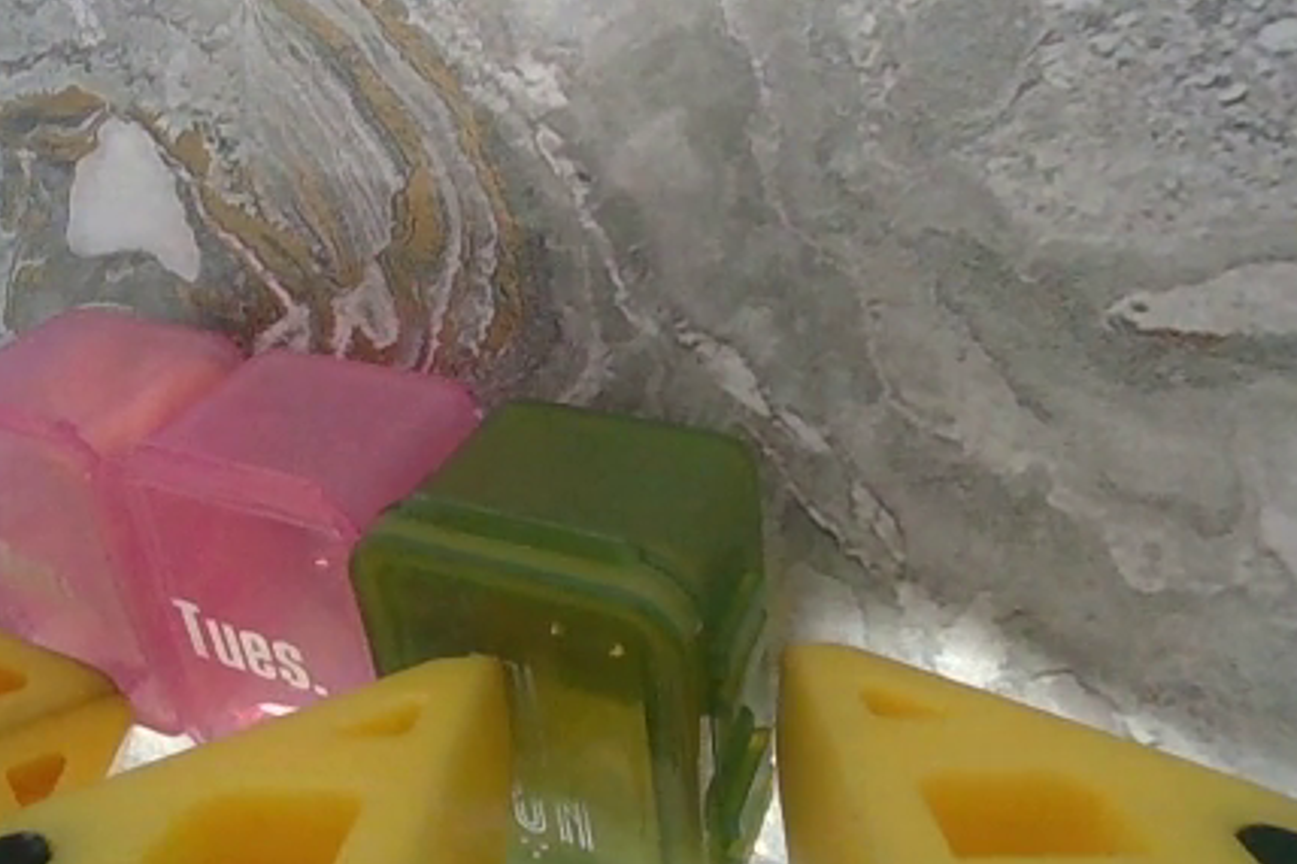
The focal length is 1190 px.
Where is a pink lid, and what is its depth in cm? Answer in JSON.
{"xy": [10, 441], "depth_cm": 11.2}
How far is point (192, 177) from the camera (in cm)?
13.5
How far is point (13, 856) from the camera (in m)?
0.06
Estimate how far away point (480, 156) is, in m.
0.12
